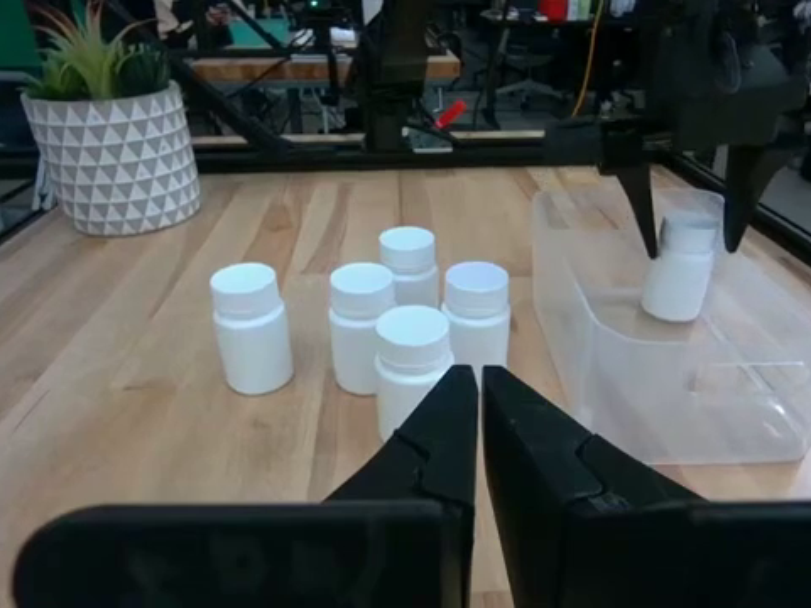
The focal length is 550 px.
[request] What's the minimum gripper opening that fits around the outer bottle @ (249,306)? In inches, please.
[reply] 1.5 in.
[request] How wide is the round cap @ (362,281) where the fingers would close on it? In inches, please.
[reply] 1.3 in.
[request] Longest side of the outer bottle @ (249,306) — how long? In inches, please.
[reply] 3.0 in.
